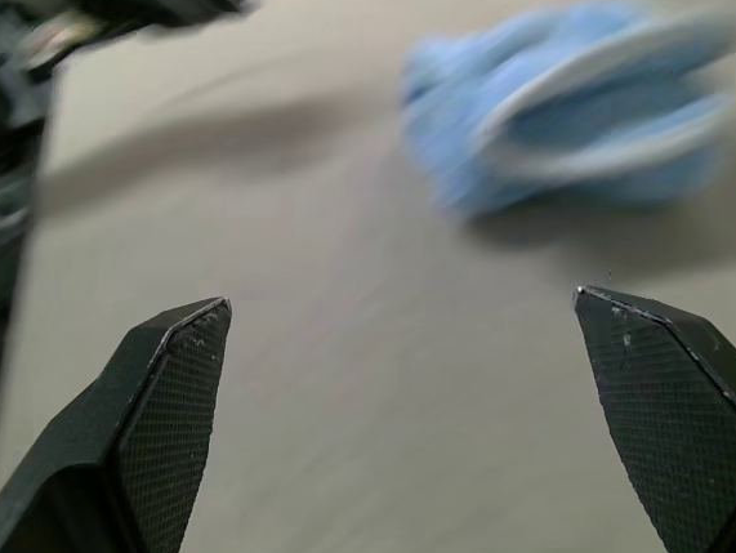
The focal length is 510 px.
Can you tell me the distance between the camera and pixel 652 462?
0.253 ft

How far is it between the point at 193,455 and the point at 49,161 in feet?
1.404

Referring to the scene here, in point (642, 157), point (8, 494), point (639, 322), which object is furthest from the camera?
point (642, 157)

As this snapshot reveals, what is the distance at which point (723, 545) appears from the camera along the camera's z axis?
6.3cm

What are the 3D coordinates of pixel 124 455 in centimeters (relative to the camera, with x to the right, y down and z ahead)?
(-2.8, 2.1, 5.8)

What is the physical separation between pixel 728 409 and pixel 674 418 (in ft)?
0.035

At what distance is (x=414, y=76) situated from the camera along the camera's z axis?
267 millimetres

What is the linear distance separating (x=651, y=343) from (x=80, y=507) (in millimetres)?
80

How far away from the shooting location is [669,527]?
0.073 metres

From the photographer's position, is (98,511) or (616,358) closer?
(98,511)

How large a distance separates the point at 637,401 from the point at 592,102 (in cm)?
14.5

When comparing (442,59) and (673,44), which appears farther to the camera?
(442,59)

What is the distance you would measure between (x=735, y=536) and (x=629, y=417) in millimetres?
24

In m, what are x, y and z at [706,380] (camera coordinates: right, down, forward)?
(0.044, 0.014, 0.066)

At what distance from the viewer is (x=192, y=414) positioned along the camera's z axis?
7.9cm

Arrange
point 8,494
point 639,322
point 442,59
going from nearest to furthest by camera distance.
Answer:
point 8,494, point 639,322, point 442,59

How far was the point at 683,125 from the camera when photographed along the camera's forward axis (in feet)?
0.597

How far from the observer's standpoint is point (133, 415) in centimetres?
6.1

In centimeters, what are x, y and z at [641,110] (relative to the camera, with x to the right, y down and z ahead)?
(10.2, -6.2, 19.0)

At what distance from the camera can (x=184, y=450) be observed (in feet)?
0.245

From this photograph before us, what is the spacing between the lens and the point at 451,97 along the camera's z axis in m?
0.230

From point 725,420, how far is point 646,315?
0.83 inches

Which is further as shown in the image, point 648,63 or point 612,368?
point 648,63
